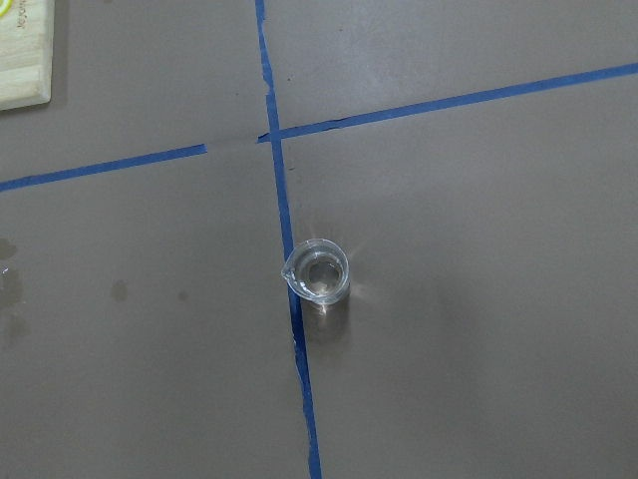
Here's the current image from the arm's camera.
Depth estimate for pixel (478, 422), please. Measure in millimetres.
381 millimetres
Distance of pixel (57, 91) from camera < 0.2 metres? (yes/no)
No
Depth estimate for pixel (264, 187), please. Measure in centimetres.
44.6 centimetres
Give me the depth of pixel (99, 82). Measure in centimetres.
49.3 centimetres
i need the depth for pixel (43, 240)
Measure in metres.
0.462 metres
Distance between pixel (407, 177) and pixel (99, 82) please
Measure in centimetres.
34.2 centimetres
